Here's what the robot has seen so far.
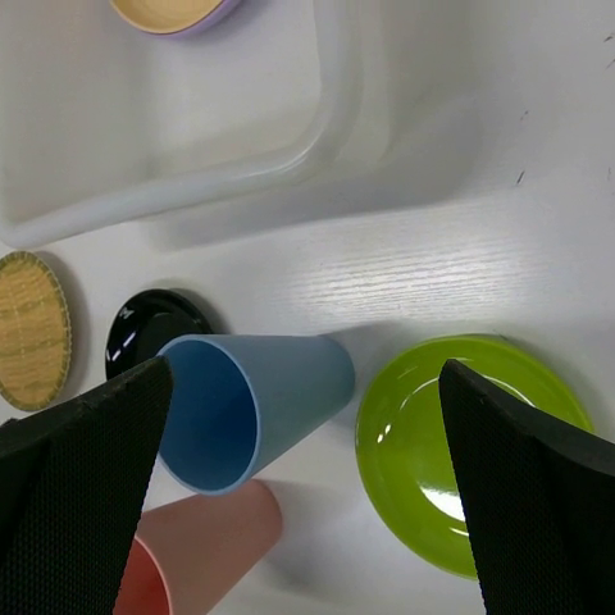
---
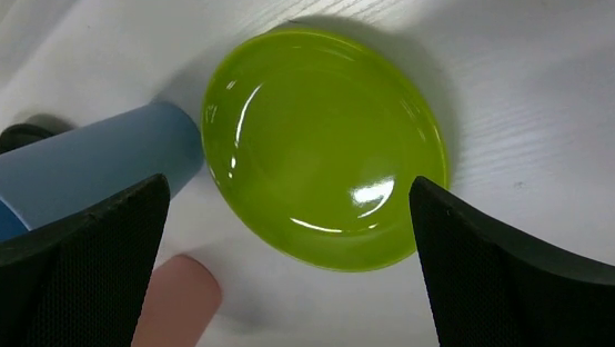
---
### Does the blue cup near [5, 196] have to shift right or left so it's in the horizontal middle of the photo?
Right.

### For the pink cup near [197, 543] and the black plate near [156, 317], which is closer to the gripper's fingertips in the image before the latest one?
The pink cup.

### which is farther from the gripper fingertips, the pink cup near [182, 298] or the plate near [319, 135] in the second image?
The pink cup.

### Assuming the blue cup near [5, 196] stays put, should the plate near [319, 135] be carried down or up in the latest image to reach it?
Down.

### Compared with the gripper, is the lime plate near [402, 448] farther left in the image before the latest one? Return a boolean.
False

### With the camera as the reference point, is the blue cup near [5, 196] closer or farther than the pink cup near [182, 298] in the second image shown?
Closer.

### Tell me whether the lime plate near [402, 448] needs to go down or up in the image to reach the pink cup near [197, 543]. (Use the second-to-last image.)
Down.

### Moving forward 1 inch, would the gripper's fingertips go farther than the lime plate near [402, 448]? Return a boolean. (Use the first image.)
False

